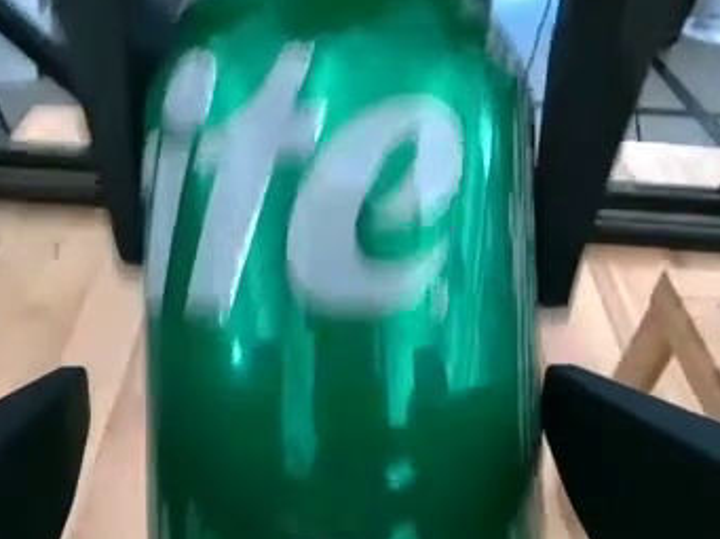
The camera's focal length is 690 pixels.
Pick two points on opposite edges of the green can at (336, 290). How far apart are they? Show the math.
Physical size ≈ 5.7 cm
Opposite edges: (146, 294), (532, 286)
Apparent size = √((532 − 146)² + (294 − 286)²) = 386 px
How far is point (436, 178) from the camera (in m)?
0.089
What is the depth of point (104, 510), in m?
0.388
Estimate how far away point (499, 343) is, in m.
0.092
